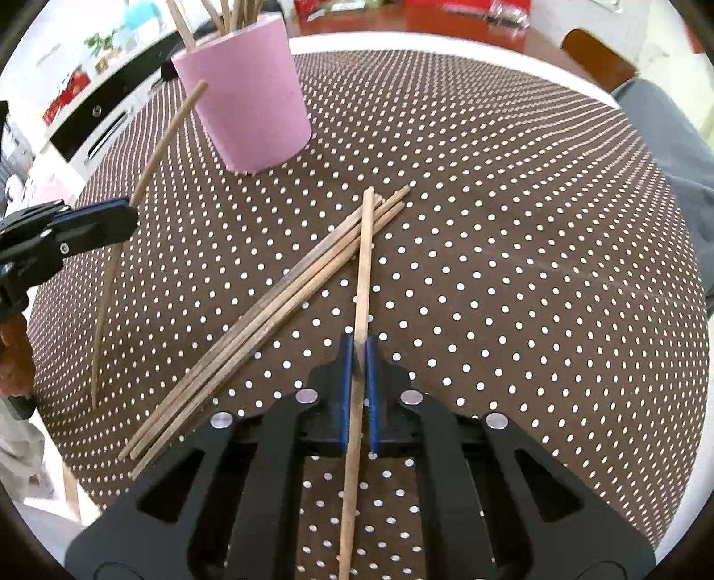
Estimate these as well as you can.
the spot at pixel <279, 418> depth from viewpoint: 0.067 m
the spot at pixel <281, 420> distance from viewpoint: 0.066 m
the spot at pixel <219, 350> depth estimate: 0.131 m
